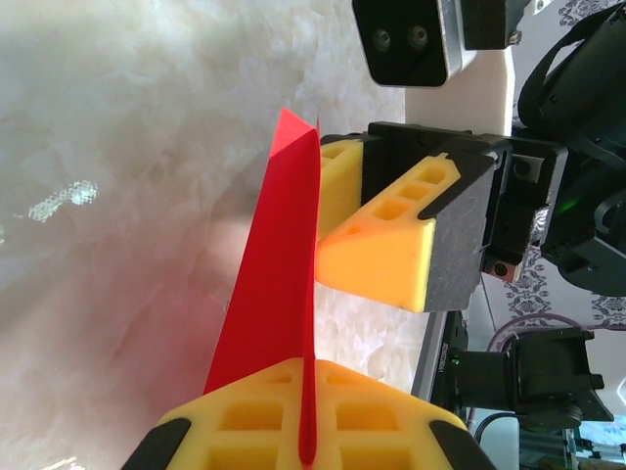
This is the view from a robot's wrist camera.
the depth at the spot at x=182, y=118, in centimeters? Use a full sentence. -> In camera coordinates, the spot at x=182, y=118 has a depth of 16.7 cm.
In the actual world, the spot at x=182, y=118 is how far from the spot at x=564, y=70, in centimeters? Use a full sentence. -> Going straight from the spot at x=182, y=118 to the spot at x=564, y=70 covers 16.6 cm.
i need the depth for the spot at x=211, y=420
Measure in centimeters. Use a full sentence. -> Looking through the camera, the spot at x=211, y=420 is about 6.3 cm away.
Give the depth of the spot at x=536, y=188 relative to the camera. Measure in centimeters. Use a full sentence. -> From the lens, the spot at x=536, y=188 is about 13.7 cm away.
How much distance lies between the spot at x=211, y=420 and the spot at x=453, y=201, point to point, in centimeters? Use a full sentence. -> The vector from the spot at x=211, y=420 to the spot at x=453, y=201 has a length of 8.3 cm.
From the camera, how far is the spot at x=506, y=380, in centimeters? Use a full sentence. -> In this image, the depth of the spot at x=506, y=380 is roughly 38.2 cm.
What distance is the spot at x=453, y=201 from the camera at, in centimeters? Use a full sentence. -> The range from the camera to the spot at x=453, y=201 is 10.8 cm.
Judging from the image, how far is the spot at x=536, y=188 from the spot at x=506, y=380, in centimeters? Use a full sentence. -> The spot at x=536, y=188 and the spot at x=506, y=380 sit about 31.5 cm from each other.
